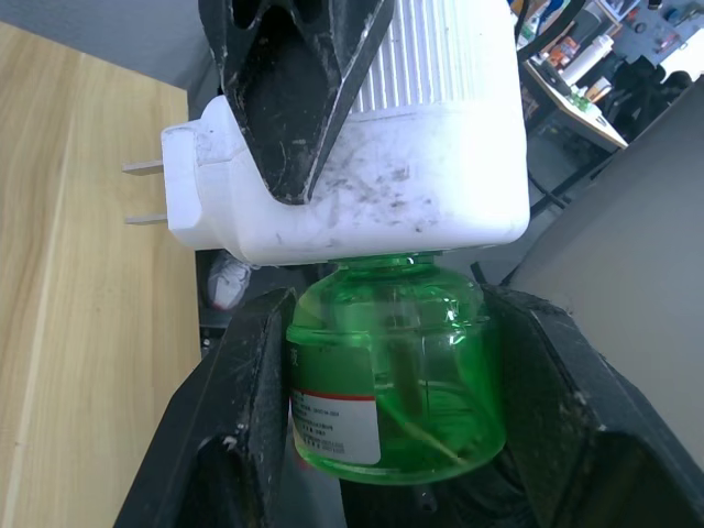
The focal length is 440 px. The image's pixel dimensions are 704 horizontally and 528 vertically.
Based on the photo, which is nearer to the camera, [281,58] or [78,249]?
[281,58]

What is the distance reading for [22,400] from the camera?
227 millimetres

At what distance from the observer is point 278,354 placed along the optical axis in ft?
0.252

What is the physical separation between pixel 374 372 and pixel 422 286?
0.016 meters

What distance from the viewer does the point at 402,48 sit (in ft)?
0.223

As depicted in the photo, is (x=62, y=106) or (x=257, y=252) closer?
(x=257, y=252)

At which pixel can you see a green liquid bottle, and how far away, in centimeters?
(391,378), 7.2 centimeters

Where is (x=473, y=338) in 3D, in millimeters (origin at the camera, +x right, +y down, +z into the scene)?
(21, 12, 74)

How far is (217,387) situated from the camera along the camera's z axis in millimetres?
63

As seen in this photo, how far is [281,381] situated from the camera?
0.256 ft

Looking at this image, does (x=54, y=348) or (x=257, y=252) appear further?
(x=54, y=348)

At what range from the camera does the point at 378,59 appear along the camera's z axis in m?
0.069

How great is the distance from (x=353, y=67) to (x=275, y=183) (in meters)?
0.021

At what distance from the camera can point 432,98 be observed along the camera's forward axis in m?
0.070

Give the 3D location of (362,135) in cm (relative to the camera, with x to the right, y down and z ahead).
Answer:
(0.2, -2.1, 7.1)

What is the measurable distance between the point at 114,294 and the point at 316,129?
10.56 inches

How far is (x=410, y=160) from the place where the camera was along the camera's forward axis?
71 mm
